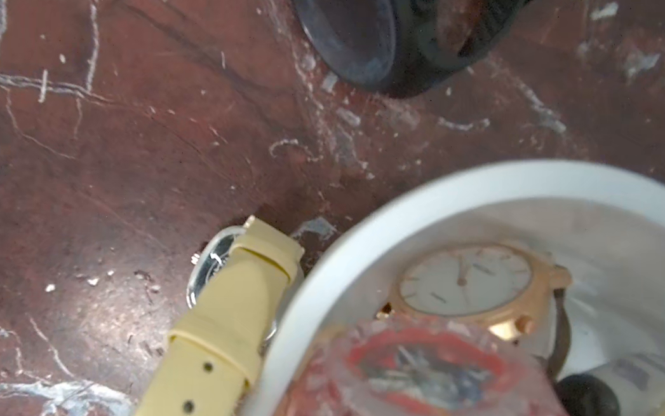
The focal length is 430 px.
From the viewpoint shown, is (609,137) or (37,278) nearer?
(37,278)

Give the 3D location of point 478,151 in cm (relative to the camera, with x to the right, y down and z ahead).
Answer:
(4.4, -1.5, 14.6)

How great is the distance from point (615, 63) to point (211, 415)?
0.150 metres

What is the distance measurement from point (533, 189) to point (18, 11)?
14.7 cm

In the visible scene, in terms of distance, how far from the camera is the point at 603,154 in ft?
0.498

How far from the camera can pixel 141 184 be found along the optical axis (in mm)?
133

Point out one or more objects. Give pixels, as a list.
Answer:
- translucent orange watch (423, 404)
- white storage box (326, 261)

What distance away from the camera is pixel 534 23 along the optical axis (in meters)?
0.146

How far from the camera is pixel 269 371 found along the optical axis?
0.247 ft

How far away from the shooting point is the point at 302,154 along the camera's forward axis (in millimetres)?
139

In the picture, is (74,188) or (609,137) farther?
(609,137)

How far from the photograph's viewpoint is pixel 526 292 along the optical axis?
0.112m

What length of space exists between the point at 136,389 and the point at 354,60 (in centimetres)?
12.1

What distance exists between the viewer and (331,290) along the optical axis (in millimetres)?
77

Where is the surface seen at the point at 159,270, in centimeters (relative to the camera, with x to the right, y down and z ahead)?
(-5.8, 1.9, 13.5)

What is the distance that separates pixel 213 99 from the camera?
0.440 ft

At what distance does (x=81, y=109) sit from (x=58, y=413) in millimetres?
99
